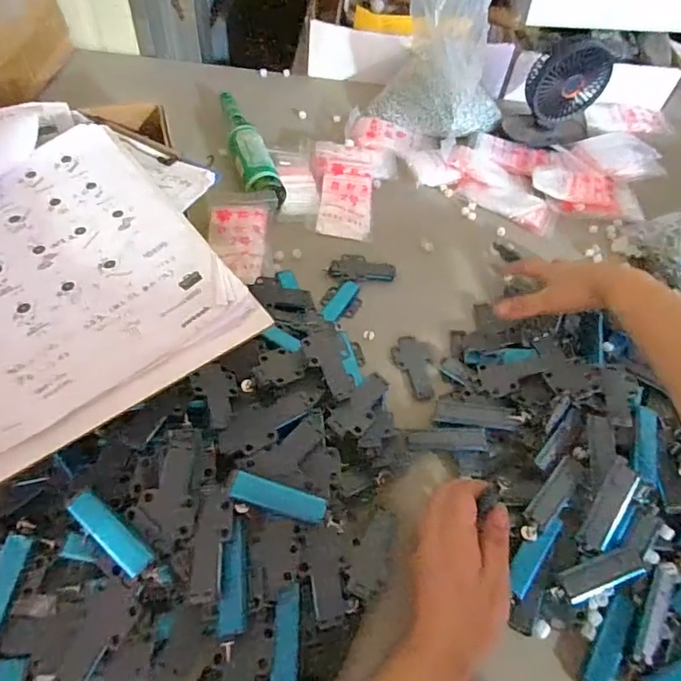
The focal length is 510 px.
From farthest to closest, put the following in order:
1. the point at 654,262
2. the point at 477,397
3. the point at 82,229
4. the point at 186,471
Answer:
the point at 654,262 → the point at 477,397 → the point at 82,229 → the point at 186,471

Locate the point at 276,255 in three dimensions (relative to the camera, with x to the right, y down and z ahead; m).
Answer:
(-0.077, -0.104, 0.605)

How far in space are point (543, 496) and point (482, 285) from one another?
257 mm

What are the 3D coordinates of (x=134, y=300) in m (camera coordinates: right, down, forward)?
(-0.168, -0.035, 0.418)

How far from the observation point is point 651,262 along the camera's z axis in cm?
64.9

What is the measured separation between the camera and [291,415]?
441 mm

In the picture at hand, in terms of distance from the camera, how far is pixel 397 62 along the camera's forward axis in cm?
79.5

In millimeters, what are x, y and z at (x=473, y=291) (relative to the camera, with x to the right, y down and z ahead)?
(162, -62, 609)

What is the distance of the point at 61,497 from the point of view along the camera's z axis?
40.4 centimetres

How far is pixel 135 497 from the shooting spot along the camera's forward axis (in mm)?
401

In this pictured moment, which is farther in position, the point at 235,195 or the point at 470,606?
the point at 235,195

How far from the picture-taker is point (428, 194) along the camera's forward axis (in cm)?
69.9

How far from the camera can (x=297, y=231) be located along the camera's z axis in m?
0.635

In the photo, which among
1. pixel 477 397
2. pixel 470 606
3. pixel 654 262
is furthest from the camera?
pixel 654 262

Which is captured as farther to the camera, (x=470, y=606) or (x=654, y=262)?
(x=654, y=262)

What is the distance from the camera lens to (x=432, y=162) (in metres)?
0.707

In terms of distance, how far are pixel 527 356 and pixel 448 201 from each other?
27.2 cm

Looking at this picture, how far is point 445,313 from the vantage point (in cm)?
59.2

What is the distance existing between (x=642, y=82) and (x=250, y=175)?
71.4 centimetres

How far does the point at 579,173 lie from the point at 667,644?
56.8 cm

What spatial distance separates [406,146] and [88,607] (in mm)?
664

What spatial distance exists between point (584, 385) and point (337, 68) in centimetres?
65.8
